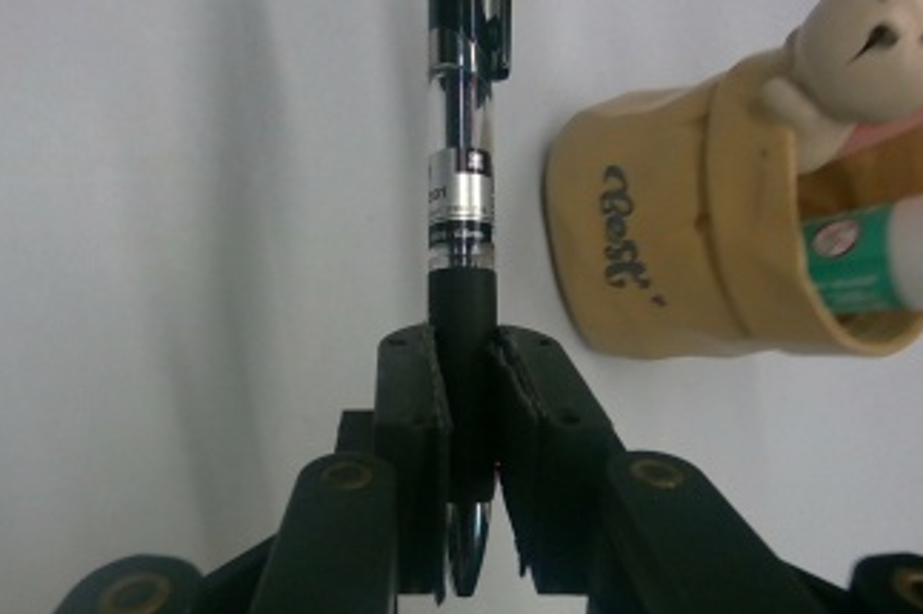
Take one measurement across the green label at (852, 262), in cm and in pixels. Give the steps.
Actual span ~ 2.3 cm
Edges: (845, 214), (859, 310)
Span in the image = sqrt((859 - 845)**2 + (310 - 214)**2) = 97 px
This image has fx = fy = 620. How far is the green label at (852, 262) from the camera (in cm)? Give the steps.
Distance from the camera = focal length * actual span / span in the image = 620 * 2.3 / 97 = 14.7 cm
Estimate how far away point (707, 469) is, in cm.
22.4
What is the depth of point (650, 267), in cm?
15.9
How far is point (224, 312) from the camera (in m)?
0.148
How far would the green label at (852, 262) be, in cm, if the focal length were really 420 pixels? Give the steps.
Distance from the camera = focal length * actual span / span in the image = 420 * 2.3 / 97 = 10.0 cm
